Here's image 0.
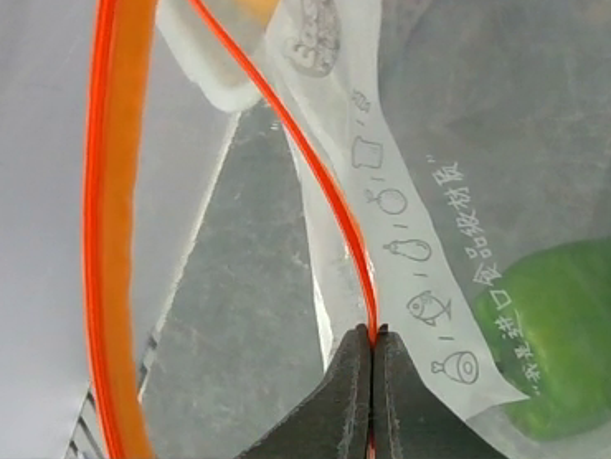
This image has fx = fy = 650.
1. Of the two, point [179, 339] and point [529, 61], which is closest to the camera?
point [529, 61]
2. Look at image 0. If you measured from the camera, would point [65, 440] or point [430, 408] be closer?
point [430, 408]
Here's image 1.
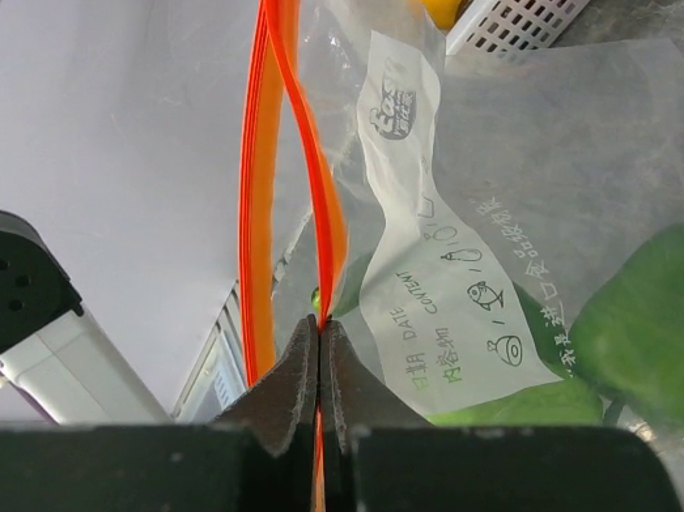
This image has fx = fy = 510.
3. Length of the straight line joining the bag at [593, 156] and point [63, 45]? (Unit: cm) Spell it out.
forty-four centimetres
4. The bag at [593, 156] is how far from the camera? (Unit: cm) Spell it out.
thirty-three centimetres
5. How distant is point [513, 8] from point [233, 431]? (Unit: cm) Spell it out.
thirty-four centimetres
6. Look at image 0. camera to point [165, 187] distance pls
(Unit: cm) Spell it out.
fifty-eight centimetres
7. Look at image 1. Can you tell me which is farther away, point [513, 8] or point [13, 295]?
point [513, 8]
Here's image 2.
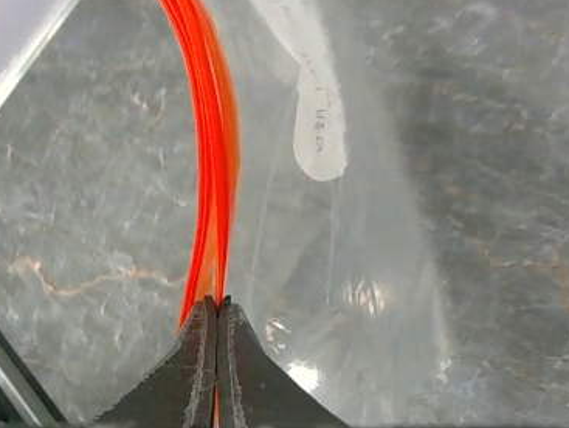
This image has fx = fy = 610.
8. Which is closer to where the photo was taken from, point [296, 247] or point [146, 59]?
point [296, 247]
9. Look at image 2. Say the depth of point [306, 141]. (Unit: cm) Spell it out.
forty-five centimetres
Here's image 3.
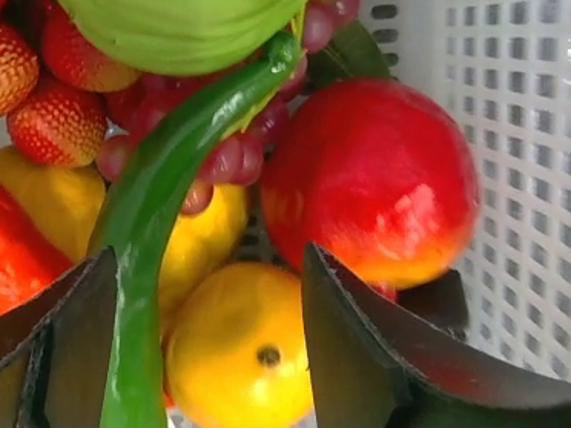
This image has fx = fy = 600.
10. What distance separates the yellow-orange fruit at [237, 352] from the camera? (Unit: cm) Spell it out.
nineteen centimetres
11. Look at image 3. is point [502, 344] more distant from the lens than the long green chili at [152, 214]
yes
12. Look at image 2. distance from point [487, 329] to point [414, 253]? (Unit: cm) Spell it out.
six centimetres
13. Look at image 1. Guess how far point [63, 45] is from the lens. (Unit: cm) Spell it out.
forty-four centimetres
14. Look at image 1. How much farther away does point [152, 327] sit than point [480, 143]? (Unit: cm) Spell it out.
twenty-eight centimetres
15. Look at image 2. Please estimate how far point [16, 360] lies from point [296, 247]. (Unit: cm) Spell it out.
twenty-six centimetres
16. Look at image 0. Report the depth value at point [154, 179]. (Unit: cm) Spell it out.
fifty-nine centimetres
